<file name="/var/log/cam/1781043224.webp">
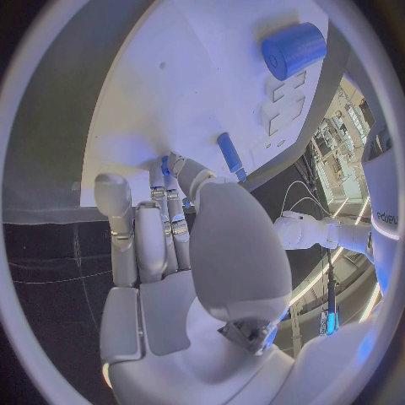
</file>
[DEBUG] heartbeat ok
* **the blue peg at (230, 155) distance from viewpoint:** 12.1 centimetres
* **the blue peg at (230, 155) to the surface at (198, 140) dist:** 4.5 centimetres
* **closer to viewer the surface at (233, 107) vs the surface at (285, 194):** the surface at (233, 107)
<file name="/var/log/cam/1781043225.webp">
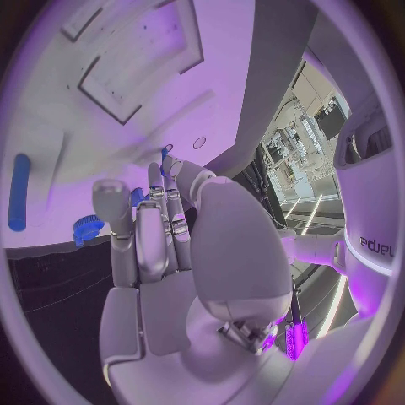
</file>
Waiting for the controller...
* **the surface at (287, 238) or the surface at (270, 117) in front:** the surface at (270, 117)
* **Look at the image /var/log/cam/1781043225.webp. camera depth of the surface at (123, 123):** 6.2 centimetres
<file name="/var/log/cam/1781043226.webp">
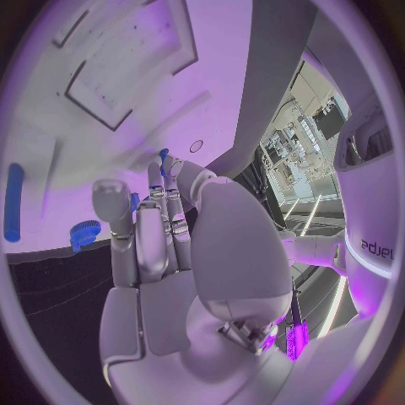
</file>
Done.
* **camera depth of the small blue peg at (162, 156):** 12.5 centimetres
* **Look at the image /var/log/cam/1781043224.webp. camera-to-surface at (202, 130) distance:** 12.5 centimetres
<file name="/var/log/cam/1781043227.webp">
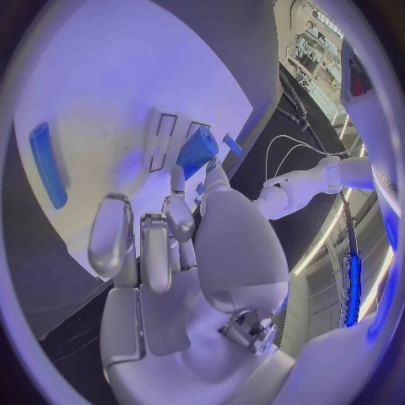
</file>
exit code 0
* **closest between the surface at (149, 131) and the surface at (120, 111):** the surface at (120, 111)
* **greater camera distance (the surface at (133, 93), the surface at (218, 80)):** the surface at (218, 80)
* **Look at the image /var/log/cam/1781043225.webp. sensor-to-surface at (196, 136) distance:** 15.1 centimetres
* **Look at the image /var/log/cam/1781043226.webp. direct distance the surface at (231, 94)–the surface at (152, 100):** 9.7 centimetres
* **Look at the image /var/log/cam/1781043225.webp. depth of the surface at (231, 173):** 52.6 centimetres
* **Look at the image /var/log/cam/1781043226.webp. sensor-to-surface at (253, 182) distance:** 66.3 centimetres
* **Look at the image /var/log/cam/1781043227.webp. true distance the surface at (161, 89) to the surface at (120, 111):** 3.8 centimetres
